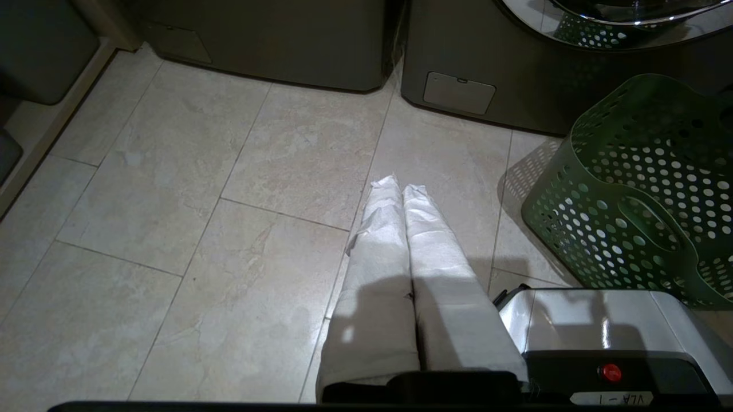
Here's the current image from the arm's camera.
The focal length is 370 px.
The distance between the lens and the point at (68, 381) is 0.774 metres.
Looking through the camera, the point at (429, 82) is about 0.918 metres away.
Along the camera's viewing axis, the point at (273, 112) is 1.021 metres out.
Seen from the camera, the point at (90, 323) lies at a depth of 0.816 metres.
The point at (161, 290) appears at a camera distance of 0.841 metres.
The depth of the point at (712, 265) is 0.726 metres.
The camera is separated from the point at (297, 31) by 0.861 metres.
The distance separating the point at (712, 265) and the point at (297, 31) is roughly 1.006 metres.
